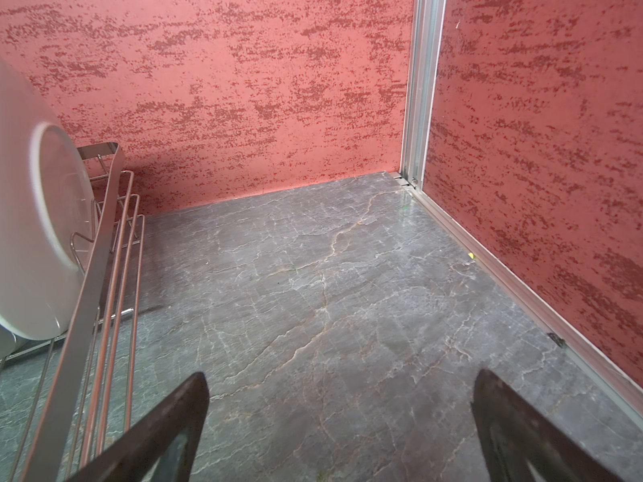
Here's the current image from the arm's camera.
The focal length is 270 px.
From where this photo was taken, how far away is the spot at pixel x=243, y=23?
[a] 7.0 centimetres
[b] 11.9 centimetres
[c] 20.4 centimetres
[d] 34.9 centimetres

[d] 34.9 centimetres

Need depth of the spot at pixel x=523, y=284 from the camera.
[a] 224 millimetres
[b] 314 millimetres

[b] 314 millimetres

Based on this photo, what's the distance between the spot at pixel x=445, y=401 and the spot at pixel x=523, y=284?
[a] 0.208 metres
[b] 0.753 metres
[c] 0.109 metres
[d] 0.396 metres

[a] 0.208 metres

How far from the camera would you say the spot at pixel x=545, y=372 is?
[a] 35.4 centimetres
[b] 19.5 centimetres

[b] 19.5 centimetres

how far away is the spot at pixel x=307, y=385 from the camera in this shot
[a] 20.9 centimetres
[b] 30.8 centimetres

[a] 20.9 centimetres

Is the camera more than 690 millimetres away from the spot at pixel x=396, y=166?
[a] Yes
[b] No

[b] No

